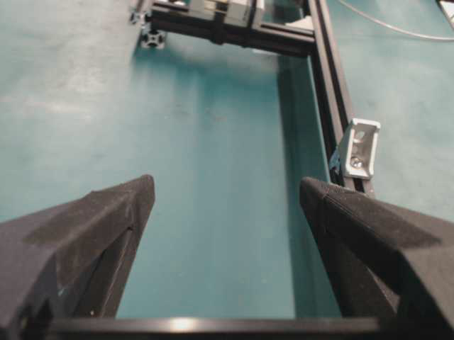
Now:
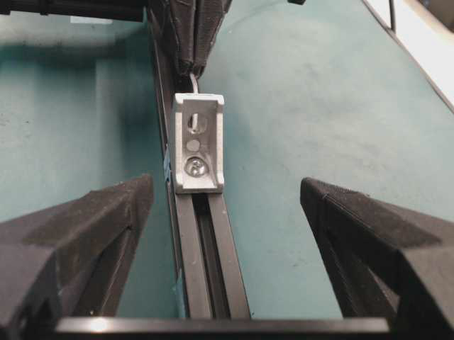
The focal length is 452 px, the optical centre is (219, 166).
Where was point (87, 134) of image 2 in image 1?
[272, 132]
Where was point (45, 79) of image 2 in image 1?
[242, 92]
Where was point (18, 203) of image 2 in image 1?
[237, 169]
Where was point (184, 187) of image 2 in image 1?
[350, 173]
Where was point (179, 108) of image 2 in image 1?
[353, 127]
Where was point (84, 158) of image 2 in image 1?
[271, 148]
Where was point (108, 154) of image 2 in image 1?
[286, 147]
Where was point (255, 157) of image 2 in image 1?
[380, 163]
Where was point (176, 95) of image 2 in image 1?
[353, 119]
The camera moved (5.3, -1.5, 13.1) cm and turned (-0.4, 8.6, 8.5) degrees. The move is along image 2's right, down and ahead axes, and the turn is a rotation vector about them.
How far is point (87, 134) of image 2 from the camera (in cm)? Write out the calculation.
In image 1: (272, 132)
Lens distortion: small
With the camera's turn undone = (272, 132) rotated by (0.4, -8.6, -8.5) degrees = (198, 127)
Parallax in x = 198 - 87 = 111 px
Pixels from centre = 198 - 219 = -21 px
Depth = (focal length × move right - pixels from centre × move ahead) / parallax = (452 × 5.3 - (-21) × 13.1) / 111 = (2395.6 - (-275.1)) / 111 = 2670.7 / 111 = 24.1 cm
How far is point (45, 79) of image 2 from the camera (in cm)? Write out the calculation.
In image 1: (242, 92)
Lens distortion: small
With the camera's turn undone = (242, 92) rotated by (0.4, -8.6, -8.5) degrees = (163, 91)
Parallax in x = 163 - 45 = 118 px
Pixels from centre = 163 - 219 = -56 px
Depth = (focal length × move right - pixels from centre × move ahead) / parallax = (452 × 5.3 - (-56) × 13.1) / 118 = (2395.6 - (-733.6)) / 118 = 3129.2 / 118 = 26.5 cm
